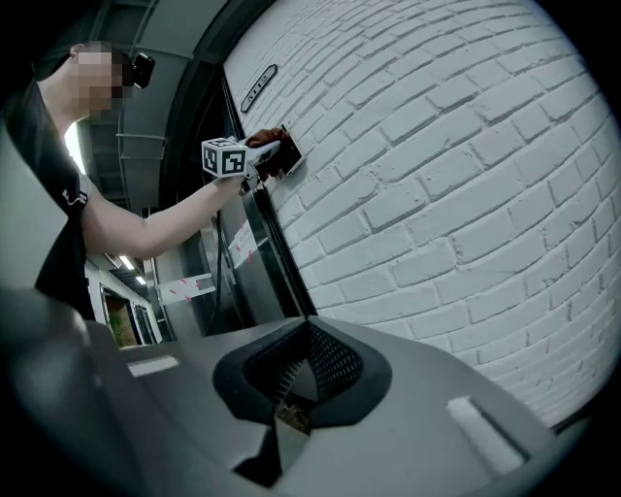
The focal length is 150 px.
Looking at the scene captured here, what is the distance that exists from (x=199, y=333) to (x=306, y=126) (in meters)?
2.051

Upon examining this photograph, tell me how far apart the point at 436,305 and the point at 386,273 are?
118 millimetres

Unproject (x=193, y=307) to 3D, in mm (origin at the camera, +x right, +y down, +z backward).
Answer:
(-1353, 705, -1353)

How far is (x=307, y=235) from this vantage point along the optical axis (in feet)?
1.261

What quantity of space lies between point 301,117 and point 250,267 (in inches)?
34.54

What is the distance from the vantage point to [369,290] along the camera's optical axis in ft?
0.988

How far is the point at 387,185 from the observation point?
0.251 meters

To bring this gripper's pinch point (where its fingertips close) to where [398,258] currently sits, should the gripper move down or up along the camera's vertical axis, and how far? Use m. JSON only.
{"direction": "up", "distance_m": 0.029}

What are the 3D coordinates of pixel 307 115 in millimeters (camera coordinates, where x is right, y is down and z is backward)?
(-11, -361, -328)

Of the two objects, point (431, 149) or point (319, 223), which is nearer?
point (431, 149)

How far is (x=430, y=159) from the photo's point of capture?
0.195 m

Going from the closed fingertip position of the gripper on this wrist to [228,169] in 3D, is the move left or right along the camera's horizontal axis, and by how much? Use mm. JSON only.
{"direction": "left", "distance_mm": 164}

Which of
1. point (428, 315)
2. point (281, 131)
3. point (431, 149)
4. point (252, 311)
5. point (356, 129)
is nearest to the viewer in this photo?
point (431, 149)

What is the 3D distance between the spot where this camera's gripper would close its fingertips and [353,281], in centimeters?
24.0

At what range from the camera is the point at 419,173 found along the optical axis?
212mm

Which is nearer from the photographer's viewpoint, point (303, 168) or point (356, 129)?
point (356, 129)

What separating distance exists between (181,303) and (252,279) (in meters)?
1.188

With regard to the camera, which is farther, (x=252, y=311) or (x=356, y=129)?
(x=252, y=311)

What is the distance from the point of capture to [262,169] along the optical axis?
37.2cm

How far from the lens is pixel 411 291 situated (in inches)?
9.73

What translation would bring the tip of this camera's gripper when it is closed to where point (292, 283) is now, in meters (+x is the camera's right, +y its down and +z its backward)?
(-0.045, 0.053, -0.294)

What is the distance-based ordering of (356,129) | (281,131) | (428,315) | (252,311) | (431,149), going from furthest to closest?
(252,311) → (281,131) → (356,129) → (428,315) → (431,149)

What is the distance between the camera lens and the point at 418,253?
234 mm

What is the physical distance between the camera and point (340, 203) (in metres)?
0.316

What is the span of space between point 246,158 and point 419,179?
1.127ft

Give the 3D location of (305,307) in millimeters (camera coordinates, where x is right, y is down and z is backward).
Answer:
(-16, 170, -390)

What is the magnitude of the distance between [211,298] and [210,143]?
72.90 inches
